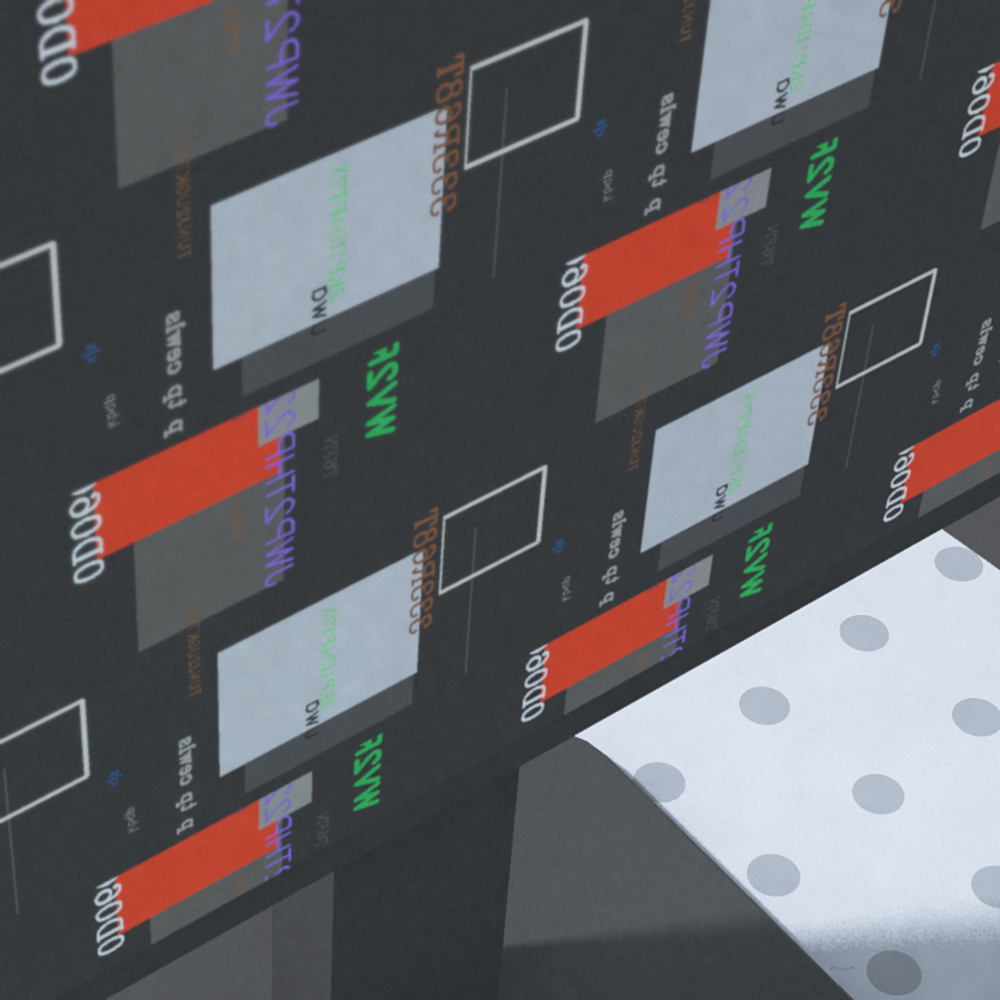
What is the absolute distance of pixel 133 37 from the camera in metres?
0.479

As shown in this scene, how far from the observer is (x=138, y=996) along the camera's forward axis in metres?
0.788

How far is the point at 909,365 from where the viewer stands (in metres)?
0.702

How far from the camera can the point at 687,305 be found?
62.7cm

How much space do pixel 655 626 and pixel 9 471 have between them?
0.218m

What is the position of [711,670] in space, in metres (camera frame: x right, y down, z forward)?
(0.064, 0.051, 0.896)

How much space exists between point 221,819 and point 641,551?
115 millimetres

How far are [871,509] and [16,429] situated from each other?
278mm

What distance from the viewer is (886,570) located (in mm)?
930

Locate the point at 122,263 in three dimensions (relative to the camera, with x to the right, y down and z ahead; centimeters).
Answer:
(-6.4, -4.0, 50.9)

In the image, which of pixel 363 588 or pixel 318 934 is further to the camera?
pixel 318 934

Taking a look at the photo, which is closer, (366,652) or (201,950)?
(366,652)

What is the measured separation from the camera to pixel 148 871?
24.64 inches

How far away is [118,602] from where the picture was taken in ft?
1.852

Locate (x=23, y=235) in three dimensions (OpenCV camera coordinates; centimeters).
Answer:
(-7.8, -4.3, 49.0)

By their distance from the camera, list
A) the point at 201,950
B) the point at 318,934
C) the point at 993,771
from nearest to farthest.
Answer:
the point at 318,934
the point at 201,950
the point at 993,771

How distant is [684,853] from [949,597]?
0.471 ft

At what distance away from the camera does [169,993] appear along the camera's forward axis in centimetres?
78.9

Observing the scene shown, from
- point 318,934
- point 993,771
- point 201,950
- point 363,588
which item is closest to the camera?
point 363,588

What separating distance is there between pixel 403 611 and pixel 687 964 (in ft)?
0.711

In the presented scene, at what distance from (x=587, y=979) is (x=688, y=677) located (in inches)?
4.91

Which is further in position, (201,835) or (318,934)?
(318,934)

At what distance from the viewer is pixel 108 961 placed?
63.7cm
